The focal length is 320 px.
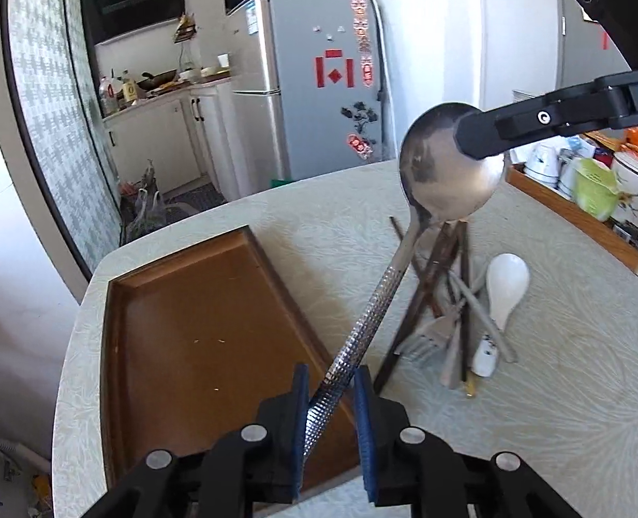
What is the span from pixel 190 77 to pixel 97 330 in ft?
6.422

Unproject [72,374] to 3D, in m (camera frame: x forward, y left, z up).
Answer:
(0.230, 0.248, -0.105)

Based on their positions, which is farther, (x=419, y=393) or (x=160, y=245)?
(x=160, y=245)

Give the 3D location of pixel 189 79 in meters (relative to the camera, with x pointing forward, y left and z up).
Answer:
(1.675, 0.822, 1.161)

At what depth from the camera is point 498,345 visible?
0.656 feet

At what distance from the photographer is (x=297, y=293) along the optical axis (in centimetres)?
28.9

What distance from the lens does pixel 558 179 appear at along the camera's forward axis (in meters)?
0.398

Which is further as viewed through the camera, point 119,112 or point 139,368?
point 119,112

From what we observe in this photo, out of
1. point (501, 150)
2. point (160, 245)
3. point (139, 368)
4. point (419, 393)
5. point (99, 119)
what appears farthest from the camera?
point (99, 119)

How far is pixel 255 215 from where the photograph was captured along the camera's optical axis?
0.424m

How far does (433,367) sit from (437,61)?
2.951 feet

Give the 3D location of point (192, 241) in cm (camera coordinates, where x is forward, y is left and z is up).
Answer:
(39.3, 16.5, 2.6)

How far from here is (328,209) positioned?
0.412 metres

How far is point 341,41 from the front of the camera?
0.793 m

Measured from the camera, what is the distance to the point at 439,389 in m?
0.193

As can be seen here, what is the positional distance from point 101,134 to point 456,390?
2130mm

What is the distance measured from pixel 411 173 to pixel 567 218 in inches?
15.47

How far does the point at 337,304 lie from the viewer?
0.894 ft

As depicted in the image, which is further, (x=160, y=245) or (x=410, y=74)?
(x=410, y=74)

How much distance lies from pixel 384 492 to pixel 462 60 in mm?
1043

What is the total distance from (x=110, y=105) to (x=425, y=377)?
2.249 meters

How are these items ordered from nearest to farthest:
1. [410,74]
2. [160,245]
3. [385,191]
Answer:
[160,245]
[385,191]
[410,74]

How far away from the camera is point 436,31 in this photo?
2.286 ft
